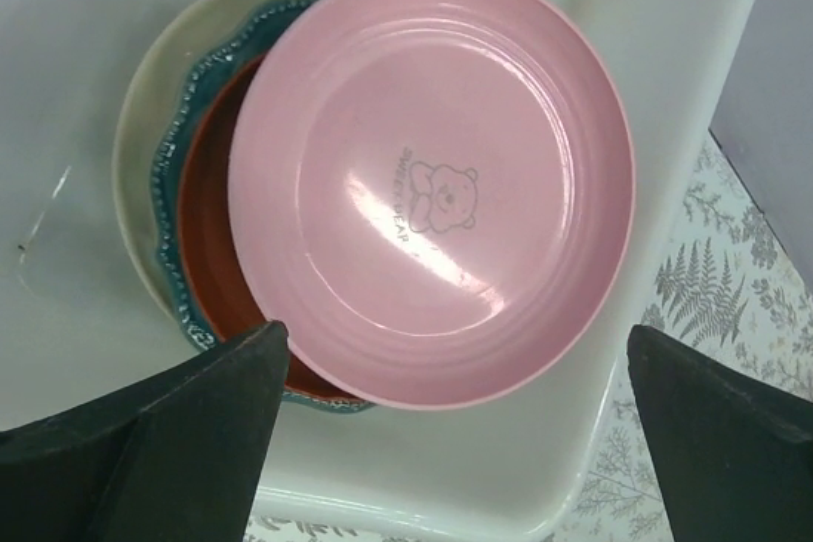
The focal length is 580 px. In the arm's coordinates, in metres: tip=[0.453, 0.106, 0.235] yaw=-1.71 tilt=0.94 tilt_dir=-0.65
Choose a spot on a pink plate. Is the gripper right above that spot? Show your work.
Pink plate: at (433, 179)
Going straight down, the gripper lands at: (307, 287)
Error right in the image: about 0.061 m
Error up in the image: about 0.047 m
Image right, in the arm's axes = (cos(yaw), sin(yaw)) = (cos(-1.71), sin(-1.71)) = (-0.139, -0.990)
Image up, in the arm's axes = (-sin(yaw), cos(yaw)) = (0.990, -0.139)
Move = error right * image right + error up * image up = 0.061 * (-0.139, -0.990) + 0.047 * (0.990, -0.139) = (0.038, -0.067) m
Goal = tip + move = (0.453, 0.106) + (0.038, -0.067) = (0.491, 0.039) m
Distance to move = sqrt(0.038^2 + (-0.067)^2) = 0.077 m
Lined up (within 0.02 m)? 0.077 >= 0.02, so no
